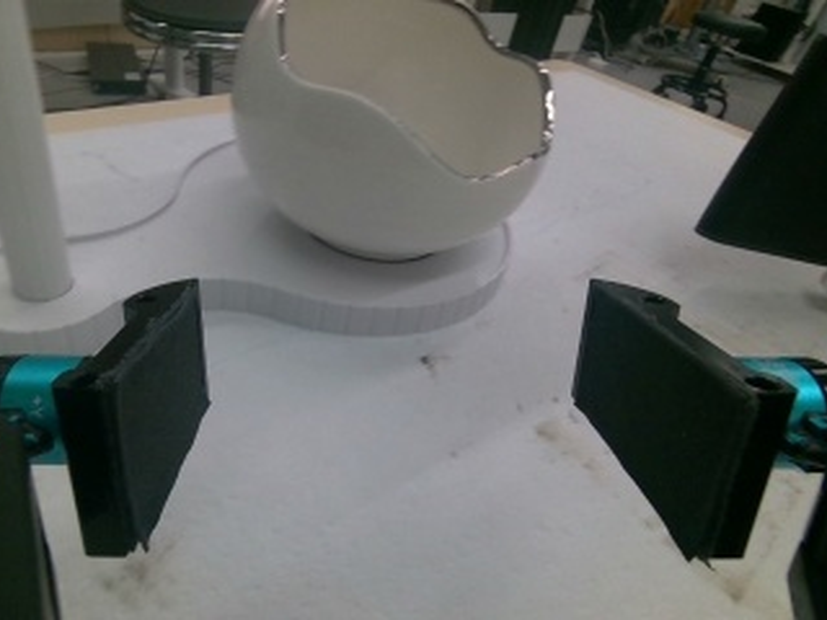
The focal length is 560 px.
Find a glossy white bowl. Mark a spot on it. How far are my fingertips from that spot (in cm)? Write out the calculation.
Where the fingertips would meet: pixel (389, 347), depth ≈ 11.4 cm
Glossy white bowl: pixel (365, 164), depth ≈ 19.0 cm
Ahead = object depth - fingertip depth = 19.0 - 11.4 = 7.6 cm
Right of the fingertips ≈ -0.1 cm
Down from the fingertips ≈ -5.7 cm
Straight-line distance = sqrt(ahead^2 + right^2 + down^2) = sqrt(7.6^2 + (-0.1)^2 + (-5.7)^2) = 9.5 cm
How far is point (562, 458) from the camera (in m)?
0.196
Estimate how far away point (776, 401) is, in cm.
6.6
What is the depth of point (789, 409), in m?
0.067
